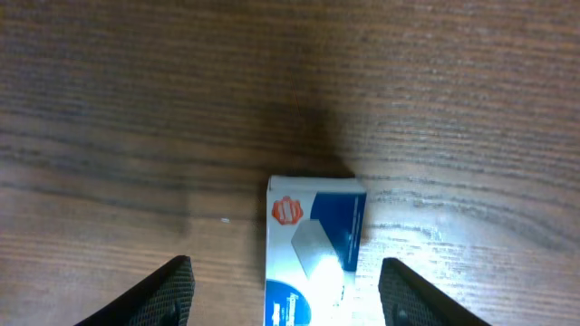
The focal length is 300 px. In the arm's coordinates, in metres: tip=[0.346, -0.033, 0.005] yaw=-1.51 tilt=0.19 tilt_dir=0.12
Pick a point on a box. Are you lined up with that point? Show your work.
Box: pixel (314, 209)
Spot straight below the gripper: (286, 270)
Error right in the image ≈ 0.008 m
Error up in the image ≈ 0.022 m
Image right, in the arm's axes = (cos(yaw), sin(yaw)) = (cos(-1.51), sin(-1.51)) = (0.061, -0.998)
Image up, in the arm's axes = (-sin(yaw), cos(yaw)) = (0.998, 0.061)
Move = error right × image right + error up × image up = 0.008 × (0.061, -0.998) + 0.022 × (0.998, 0.061) = (0.022, -0.007) m
Target = tip + move = (0.346, -0.033) + (0.022, -0.007) = (0.368, -0.040) m
Distance to move = √(0.022² + (-0.007)²) = 0.023 m
Lined up (within 0.02 m)? 0.023 ≥ 0.02, so no
